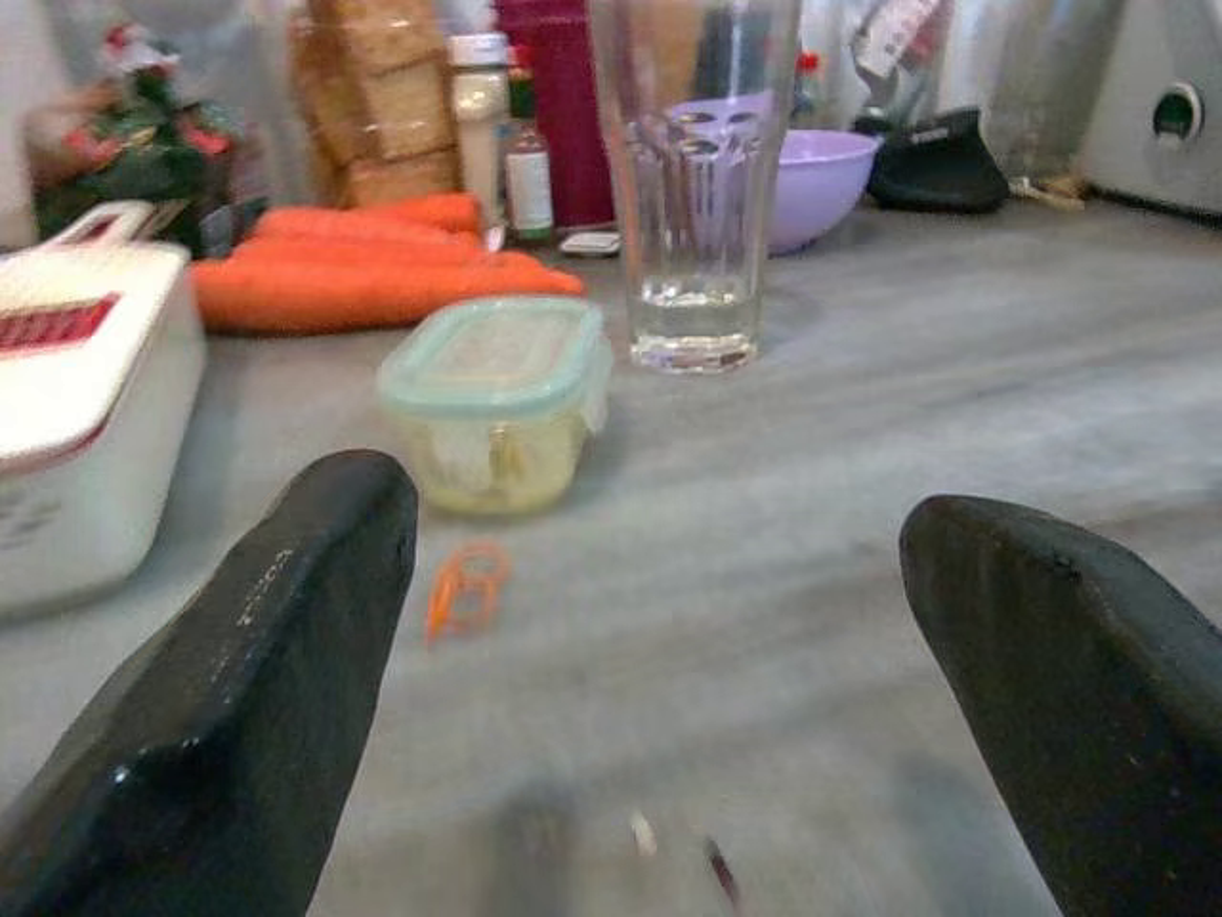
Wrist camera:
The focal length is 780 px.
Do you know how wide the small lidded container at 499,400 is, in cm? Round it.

7 centimetres

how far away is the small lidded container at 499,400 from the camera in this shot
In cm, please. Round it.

22 centimetres

